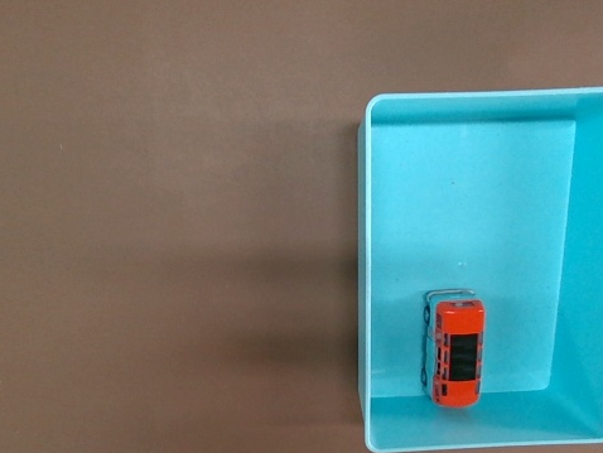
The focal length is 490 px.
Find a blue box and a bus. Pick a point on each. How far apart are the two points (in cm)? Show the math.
Blue box: pixel (593, 261), depth: about 46.6 cm
Bus: pixel (458, 355), depth: about 48.3 cm
Difference across the image: about 15.5 cm
Depth difference = 48.3 - 46.6 = 1.7 cm
Straight-line distance = sqrt(difference across the image^2 + depth difference^2) = sqrt(15.5^2 + 1.7^2) = 15.6 cm
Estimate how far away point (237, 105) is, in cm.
47.7
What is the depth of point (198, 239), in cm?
50.8
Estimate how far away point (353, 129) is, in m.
0.485
